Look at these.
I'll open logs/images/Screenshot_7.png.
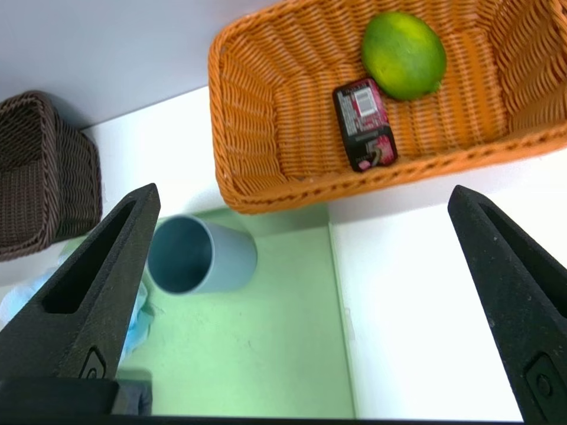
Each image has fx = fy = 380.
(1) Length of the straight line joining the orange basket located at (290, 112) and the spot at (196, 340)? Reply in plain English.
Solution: Roughly 27.8 cm in a straight line.
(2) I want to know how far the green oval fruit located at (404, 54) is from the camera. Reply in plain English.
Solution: Its depth is about 33.2 cm.
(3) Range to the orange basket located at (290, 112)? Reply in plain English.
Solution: About 42.7 cm.
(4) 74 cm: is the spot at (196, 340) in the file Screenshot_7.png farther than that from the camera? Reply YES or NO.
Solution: NO
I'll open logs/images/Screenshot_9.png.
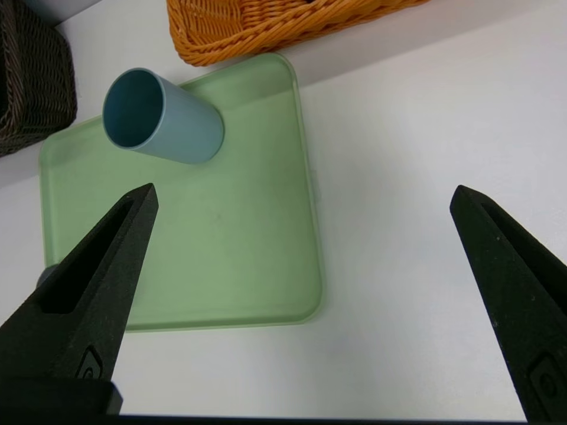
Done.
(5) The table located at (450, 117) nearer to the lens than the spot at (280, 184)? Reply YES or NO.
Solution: YES
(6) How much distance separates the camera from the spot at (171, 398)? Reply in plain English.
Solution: 41.7 cm or so.
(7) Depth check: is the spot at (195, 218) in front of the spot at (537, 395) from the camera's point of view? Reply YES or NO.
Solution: NO
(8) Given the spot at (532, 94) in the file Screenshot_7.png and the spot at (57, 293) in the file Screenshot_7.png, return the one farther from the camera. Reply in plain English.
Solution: The spot at (532, 94) in the file Screenshot_7.png lies farther out.
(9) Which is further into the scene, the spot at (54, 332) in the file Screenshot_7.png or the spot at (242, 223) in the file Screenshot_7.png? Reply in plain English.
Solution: The spot at (242, 223) in the file Screenshot_7.png sits farther back.
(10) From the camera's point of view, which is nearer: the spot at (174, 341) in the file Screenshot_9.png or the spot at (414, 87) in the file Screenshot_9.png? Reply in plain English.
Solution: The closer one is the spot at (414, 87) in the file Screenshot_9.png.
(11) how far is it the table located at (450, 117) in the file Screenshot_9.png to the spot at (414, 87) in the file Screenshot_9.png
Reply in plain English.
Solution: Just about 4.2 cm.
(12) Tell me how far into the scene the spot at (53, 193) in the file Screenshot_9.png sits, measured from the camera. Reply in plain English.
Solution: 51.6 cm.
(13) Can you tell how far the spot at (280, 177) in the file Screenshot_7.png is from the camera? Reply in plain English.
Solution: Roughly 40.9 cm from the viewpoint.
